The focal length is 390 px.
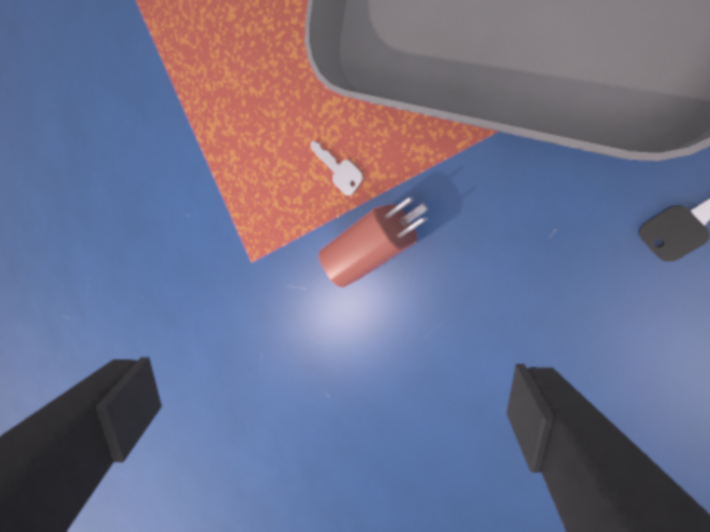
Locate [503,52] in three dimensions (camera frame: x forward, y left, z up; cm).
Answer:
(18.9, -7.2, 10.4)

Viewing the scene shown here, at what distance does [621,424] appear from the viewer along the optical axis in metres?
0.203

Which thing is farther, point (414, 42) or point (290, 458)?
point (290, 458)

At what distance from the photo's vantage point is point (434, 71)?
0.208 m

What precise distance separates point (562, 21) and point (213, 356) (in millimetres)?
355

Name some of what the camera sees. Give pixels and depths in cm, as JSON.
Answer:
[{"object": "key", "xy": [690, 223], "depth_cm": 16.8}, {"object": "charger", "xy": [370, 243], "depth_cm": 21.2}]

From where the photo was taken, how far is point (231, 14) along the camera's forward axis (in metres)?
0.269

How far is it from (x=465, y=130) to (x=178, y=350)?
1.109ft

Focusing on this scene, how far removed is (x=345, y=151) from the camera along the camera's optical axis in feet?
0.816

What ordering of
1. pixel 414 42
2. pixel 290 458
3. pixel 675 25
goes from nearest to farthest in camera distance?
1. pixel 675 25
2. pixel 414 42
3. pixel 290 458

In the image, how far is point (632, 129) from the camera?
0.170 m

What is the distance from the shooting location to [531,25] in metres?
0.181

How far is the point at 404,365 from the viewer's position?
264 millimetres

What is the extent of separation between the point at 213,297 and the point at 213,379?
0.085 metres

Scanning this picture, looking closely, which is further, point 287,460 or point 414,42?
point 287,460

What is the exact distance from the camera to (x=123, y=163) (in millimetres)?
369

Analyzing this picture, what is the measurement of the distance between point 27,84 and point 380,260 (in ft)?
1.487

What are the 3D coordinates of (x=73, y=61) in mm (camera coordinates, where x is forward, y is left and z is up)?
(372, 262, 190)
